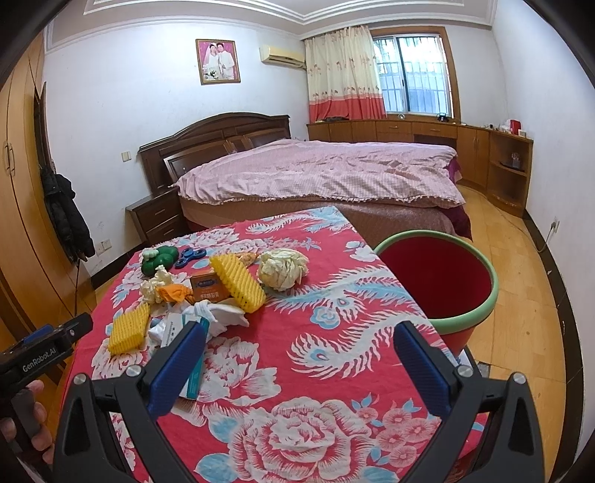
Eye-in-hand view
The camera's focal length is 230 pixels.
Q: Judging by depth only, is point (150, 167) nearer to the viewer than the pale paper ball at pixel (282, 268)?
A: No
Q: Need depth of the bed at pixel (319, 174) from the camera. In mm, please.
A: 1031
Q: Guess how far point (160, 280) is from the lens. In mm, please.
A: 321
Q: What is the distance between the pale paper ball at pixel (282, 268) and point (141, 249), measured point to point in mm?
A: 2106
Q: At what distance from the camera does point (199, 282) appear in mm?
A: 266
Q: For this image, is point (430, 152) less than 3000 mm away from the camera?
A: Yes
Q: How much is the distance from point (416, 117) to the bed at pixel (319, 174) in mm?
A: 2643
